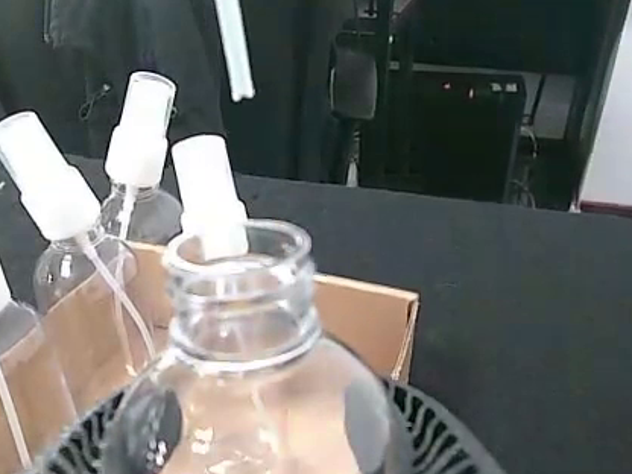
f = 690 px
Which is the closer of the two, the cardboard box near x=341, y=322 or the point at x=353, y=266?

cardboard box near x=341, y=322

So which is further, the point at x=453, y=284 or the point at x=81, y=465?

point at x=453, y=284

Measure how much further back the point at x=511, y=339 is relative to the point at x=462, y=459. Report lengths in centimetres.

24.8

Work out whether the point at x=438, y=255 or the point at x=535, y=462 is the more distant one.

point at x=438, y=255

